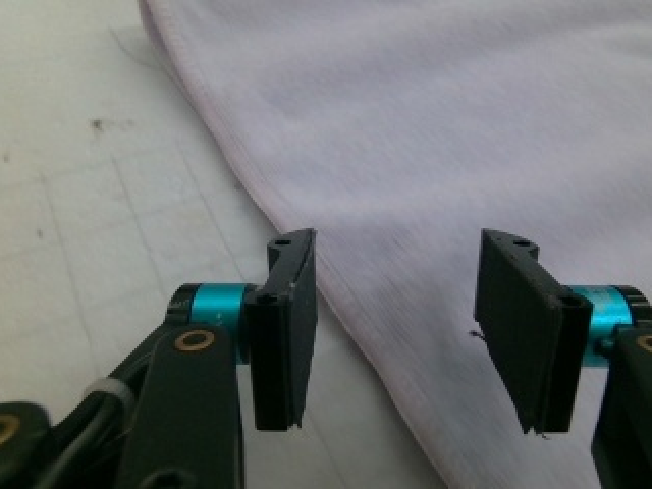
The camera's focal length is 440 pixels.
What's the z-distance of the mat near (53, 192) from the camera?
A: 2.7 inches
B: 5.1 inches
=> B
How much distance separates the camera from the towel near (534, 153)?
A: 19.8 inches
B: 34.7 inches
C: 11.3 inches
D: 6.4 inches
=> D
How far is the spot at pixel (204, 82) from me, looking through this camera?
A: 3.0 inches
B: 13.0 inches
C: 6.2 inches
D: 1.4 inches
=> C
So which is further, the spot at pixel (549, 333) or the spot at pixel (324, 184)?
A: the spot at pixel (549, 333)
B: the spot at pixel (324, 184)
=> B
